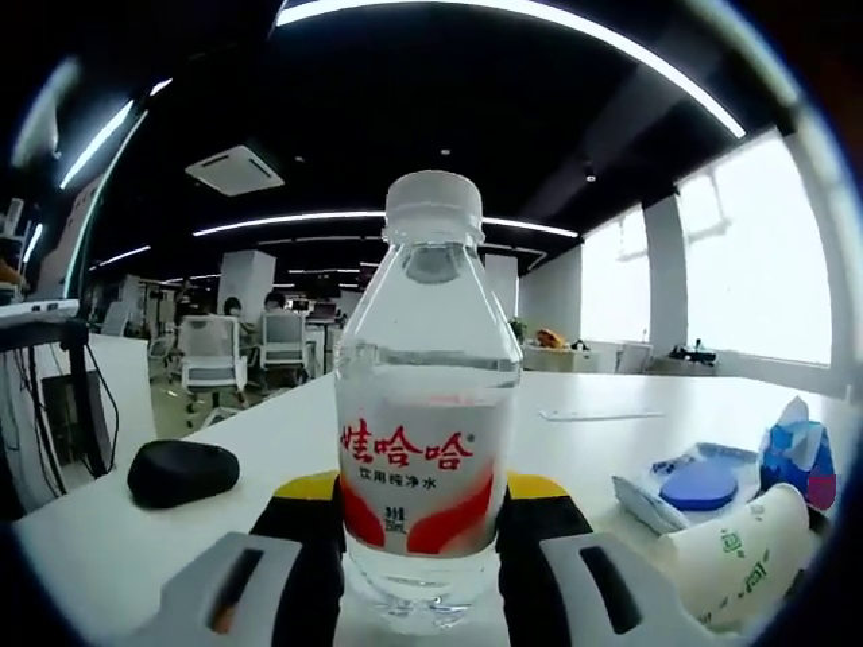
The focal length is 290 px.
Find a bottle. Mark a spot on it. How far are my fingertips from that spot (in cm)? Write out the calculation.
Where the fingertips would meet: at (421, 451), depth ≈ 12.4 cm
Bottle: at (426, 353), depth ≈ 7.5 cm
Ahead = object depth - fingertip depth = 7.5 - 12.4 = -4.9 cm
Right of the fingertips ≈ 0.2 cm
Down from the fingertips ≈ -4.7 cm
Distance = √(ahead² + right² + down²) = √((-4.9)² + 0.2² + (-4.7)²) = 6.8 cm
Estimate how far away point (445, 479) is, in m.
0.069
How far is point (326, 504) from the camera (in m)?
0.074
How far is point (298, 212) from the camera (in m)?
4.089
